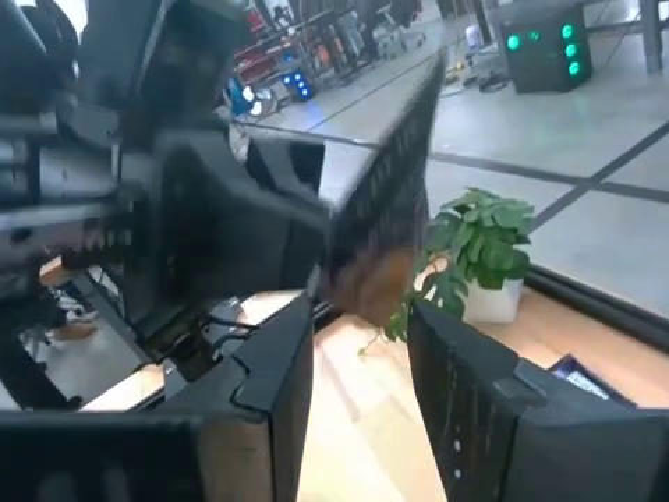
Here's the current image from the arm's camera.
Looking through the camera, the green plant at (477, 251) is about 40 cm away.
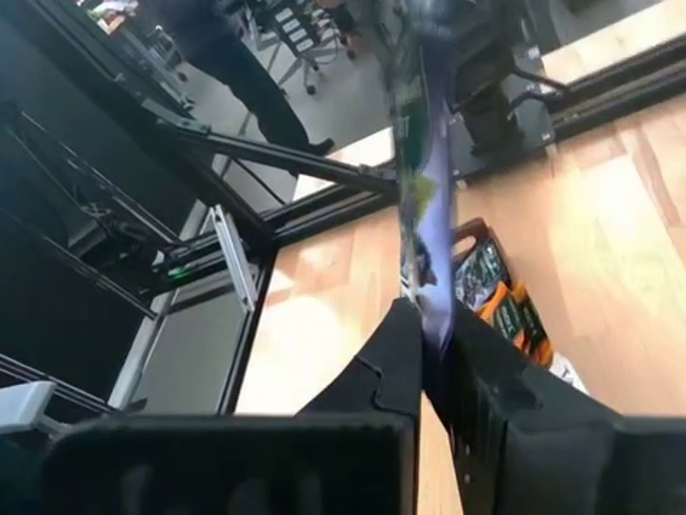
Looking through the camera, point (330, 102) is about 304 cm away.
